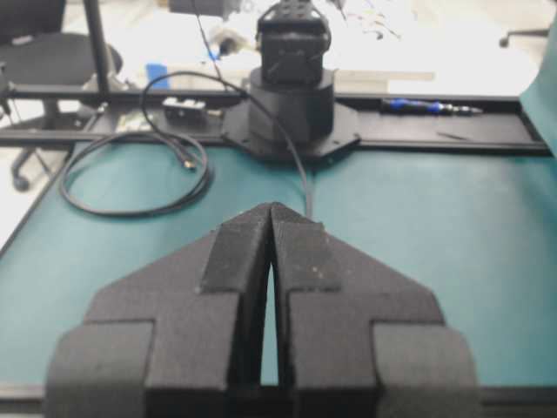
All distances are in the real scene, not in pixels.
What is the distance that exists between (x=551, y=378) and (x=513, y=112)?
19.22 inches

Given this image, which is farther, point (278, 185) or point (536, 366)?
point (278, 185)

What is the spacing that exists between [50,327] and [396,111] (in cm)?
55.0

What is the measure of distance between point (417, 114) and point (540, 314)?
0.39m

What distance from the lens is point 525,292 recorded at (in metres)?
0.51

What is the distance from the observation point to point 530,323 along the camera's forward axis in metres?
0.48

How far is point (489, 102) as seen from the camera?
31.95 inches

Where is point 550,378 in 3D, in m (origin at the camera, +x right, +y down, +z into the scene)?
(0.211, 0.124, 0.432)

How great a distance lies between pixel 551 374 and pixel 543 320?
60mm

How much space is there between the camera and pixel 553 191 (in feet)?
2.16

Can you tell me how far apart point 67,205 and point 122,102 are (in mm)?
283

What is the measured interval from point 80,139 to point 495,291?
21.17 inches

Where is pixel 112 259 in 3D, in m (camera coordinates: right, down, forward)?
(-0.156, 0.040, 0.543)

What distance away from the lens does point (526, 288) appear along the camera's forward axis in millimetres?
517

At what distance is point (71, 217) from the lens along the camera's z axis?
0.60 m

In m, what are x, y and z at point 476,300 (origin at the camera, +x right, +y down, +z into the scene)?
(0.180, 0.075, 0.505)

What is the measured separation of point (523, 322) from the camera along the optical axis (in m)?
0.48

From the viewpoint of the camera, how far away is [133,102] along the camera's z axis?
84.6 centimetres

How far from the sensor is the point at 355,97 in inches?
32.10
